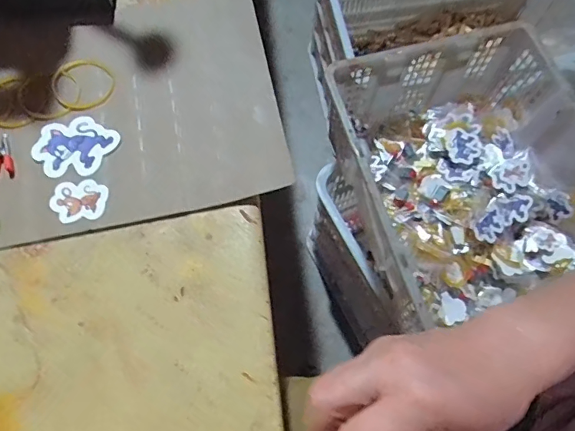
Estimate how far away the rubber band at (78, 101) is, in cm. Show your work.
Endpoints: (52, 84), (115, 84)
True size ≈ 5.3 cm
Apparent size = 115 - 52 = 63 px
Focal length ≈ 460 px
Depth = focal length * true size / apparent size = 460 * 5.3 / 63 = 38.7 cm
